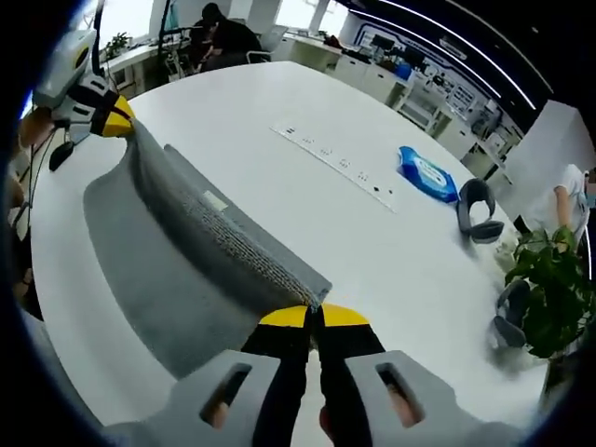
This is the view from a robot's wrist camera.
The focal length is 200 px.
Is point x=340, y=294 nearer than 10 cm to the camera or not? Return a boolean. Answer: false
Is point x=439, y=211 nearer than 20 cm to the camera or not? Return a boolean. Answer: false
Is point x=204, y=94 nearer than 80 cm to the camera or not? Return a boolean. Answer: true
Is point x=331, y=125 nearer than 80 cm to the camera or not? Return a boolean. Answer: true
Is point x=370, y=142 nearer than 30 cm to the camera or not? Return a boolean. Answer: false
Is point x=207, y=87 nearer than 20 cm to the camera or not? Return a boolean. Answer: false
